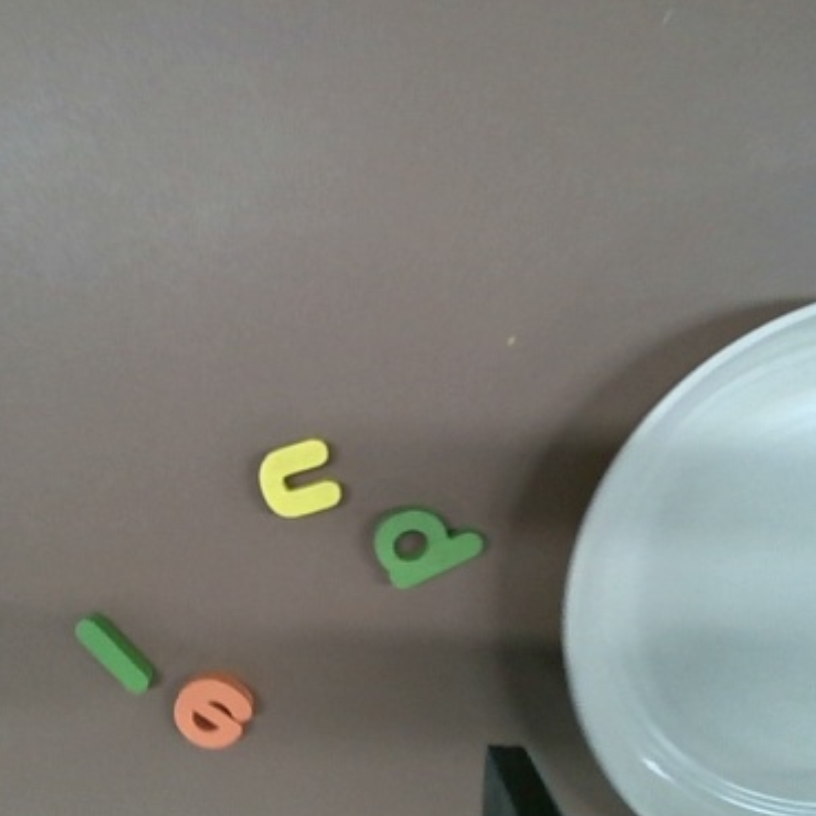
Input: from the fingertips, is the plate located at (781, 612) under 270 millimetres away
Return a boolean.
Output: True
